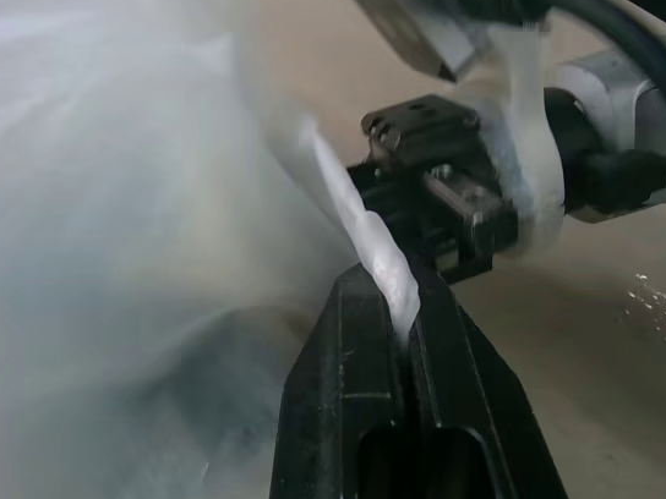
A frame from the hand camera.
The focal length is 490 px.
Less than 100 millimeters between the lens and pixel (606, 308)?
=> no
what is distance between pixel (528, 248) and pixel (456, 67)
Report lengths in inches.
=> ~2.3 inches
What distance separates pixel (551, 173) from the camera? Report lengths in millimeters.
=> ~140 millimeters
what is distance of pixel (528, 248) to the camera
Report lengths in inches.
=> ~5.7 inches
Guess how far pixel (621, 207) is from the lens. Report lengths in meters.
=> ~0.146 meters
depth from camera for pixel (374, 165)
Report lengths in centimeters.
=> ~14.5 centimeters
